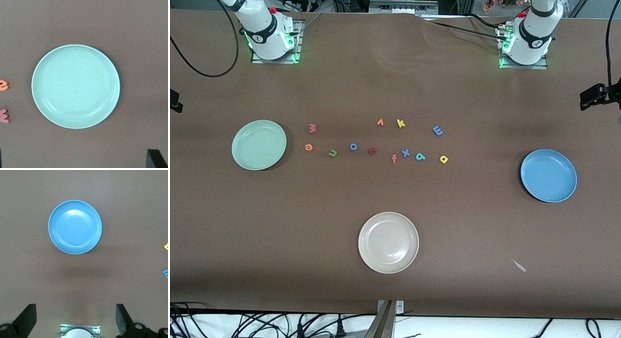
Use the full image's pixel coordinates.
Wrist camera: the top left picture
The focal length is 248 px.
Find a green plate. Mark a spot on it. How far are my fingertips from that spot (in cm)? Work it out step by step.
Where the fingertips would meet: pixel (75, 154), depth ≈ 16.4 cm
Green plate: pixel (76, 86), depth ≈ 57.5 cm
Forward = object depth - fingertip depth = 57.5 - 16.4 = 41.1 cm
Right of the fingertips ≈ -2.6 cm
Down from the fingertips ≈ -0.9 cm
Total distance = √(forward² + right² + down²) = √(41.1² + (-2.6)² + (-0.9)²) = 41.2 cm
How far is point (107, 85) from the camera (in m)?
0.569
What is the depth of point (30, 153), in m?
0.622
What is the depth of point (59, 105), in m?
0.586
